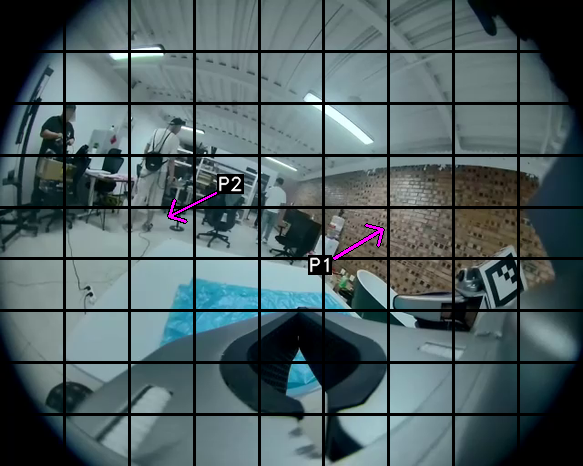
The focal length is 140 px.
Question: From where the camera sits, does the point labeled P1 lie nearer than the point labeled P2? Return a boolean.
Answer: true

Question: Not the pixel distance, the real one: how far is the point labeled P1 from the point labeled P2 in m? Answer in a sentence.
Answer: The distance separating the point labeled P1 and the point labeled P2 is roughly 4.17 metres.

